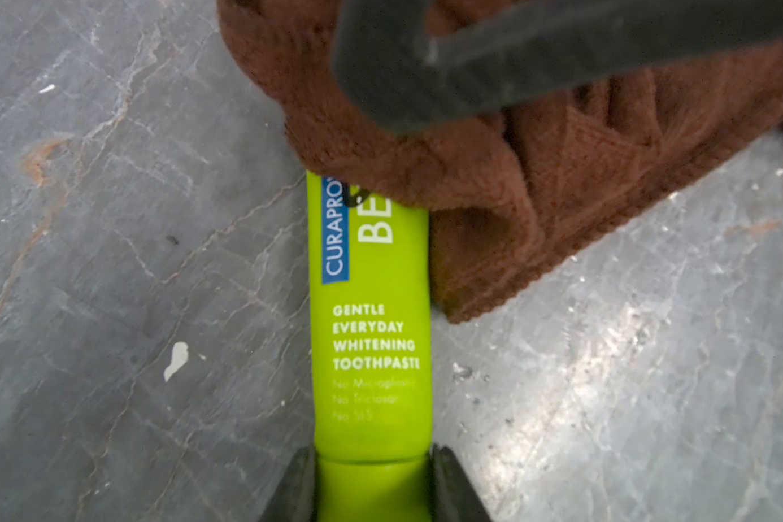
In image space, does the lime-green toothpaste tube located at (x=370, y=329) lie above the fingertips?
Yes.
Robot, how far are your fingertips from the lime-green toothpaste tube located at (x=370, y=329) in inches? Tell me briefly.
The lime-green toothpaste tube located at (x=370, y=329) is located 1.3 in from the end effector's fingertips.
